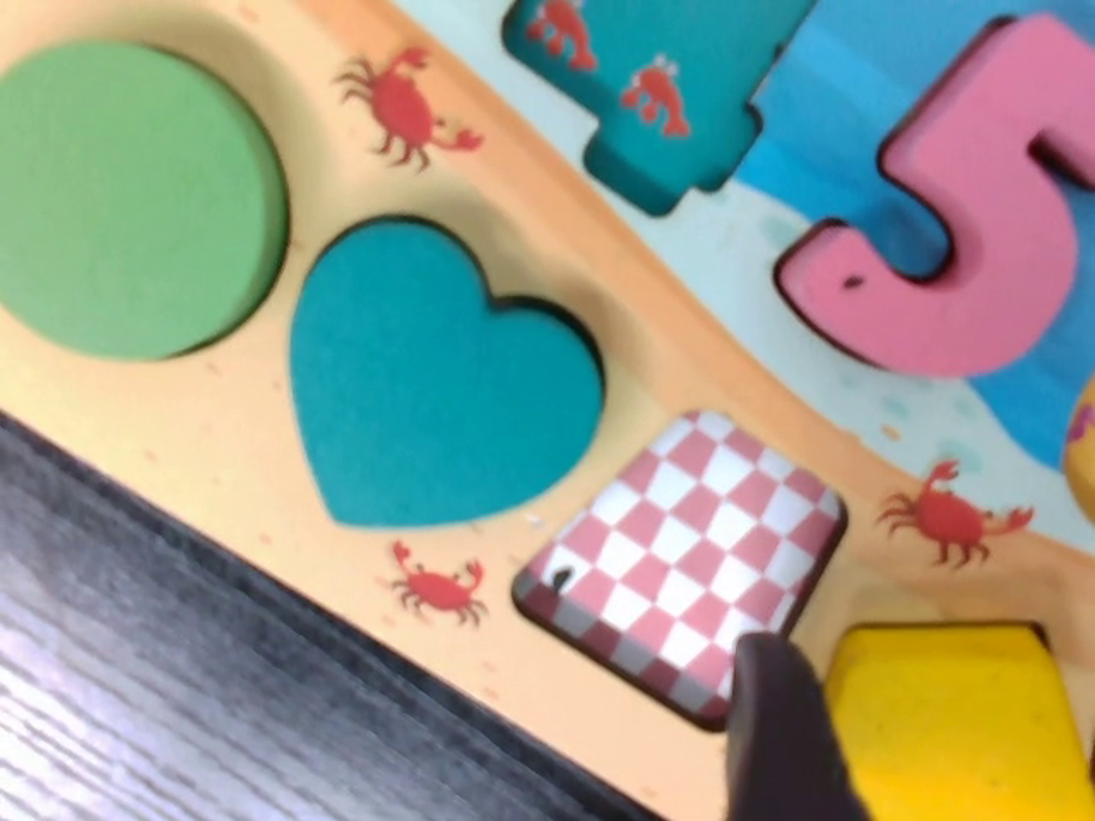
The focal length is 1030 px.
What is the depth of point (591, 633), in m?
0.13
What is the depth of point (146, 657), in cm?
14.3
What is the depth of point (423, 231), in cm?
11.3
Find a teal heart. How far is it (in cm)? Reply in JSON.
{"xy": [430, 402], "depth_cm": 11.7}
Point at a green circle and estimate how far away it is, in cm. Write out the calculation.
Location: (129, 195)
Opposite edges: (143, 45), (143, 360)
Size in the image = 360 - 45 = 315 px
True size ≈ 3.4 cm
Depth = focal length × true size / size in the image = 1030 × 3.4 / 315 = 11.1 cm
